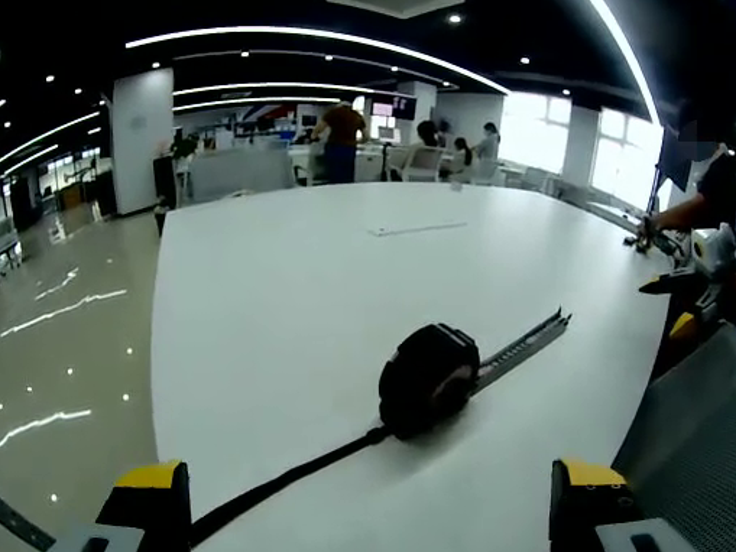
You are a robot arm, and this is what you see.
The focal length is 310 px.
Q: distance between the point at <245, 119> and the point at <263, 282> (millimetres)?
6705 millimetres or so.
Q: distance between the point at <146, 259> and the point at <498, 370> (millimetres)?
3680 millimetres or so.
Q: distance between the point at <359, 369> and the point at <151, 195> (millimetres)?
5783 millimetres or so.
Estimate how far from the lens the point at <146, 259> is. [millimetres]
Estimated at 2832 millimetres.
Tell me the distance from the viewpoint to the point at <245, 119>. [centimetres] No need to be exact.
Roughly 565 centimetres from the viewpoint.
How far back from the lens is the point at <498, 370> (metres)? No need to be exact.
About 0.29 metres from the camera.
